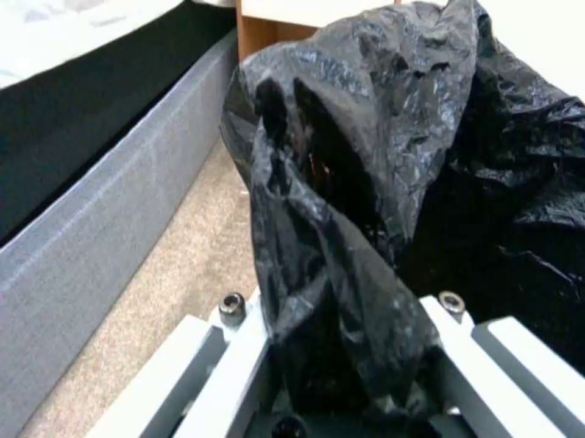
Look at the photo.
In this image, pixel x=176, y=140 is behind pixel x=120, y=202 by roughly 14.1 cm.
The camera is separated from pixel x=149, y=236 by 62.4 cm.
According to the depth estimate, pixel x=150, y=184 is 60.4 cm from the camera.
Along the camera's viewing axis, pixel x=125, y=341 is 51.6 cm out.
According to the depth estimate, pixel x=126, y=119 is 56.1 cm from the camera.
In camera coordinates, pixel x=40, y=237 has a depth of 41.5 cm.
